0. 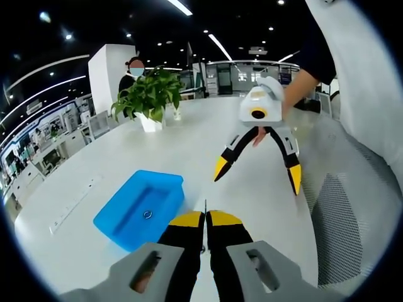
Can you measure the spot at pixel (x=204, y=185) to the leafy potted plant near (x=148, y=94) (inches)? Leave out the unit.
18
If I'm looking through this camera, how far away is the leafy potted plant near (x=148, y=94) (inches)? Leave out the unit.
20
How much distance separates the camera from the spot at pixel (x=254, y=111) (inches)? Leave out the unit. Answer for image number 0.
8
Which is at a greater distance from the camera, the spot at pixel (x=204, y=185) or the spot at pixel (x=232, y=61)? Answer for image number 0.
spot at pixel (x=232, y=61)
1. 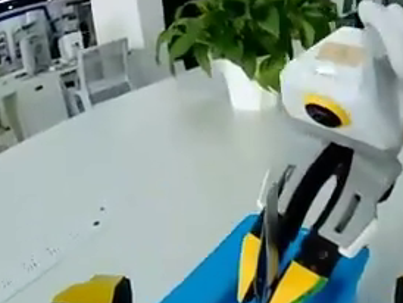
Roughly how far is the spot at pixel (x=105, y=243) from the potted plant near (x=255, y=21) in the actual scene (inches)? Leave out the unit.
17
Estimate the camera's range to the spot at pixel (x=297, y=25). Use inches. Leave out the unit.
22
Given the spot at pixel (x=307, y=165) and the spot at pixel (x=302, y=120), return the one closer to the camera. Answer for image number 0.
spot at pixel (x=307, y=165)
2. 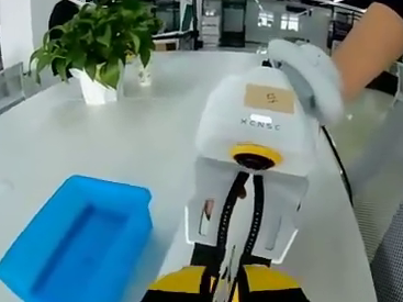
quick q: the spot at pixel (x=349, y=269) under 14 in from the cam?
yes
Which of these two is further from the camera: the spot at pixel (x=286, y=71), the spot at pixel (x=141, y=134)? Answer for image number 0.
spot at pixel (x=286, y=71)
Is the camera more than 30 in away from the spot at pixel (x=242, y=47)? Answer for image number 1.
no
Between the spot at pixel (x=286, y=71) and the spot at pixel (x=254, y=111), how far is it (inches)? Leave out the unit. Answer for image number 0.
255
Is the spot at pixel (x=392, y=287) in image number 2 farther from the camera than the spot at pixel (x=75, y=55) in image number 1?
no
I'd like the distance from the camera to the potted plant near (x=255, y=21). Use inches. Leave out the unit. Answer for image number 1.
21
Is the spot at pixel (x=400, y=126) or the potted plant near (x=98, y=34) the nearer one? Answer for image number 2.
spot at pixel (x=400, y=126)
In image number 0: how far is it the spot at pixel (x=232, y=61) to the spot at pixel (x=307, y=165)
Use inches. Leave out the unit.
242
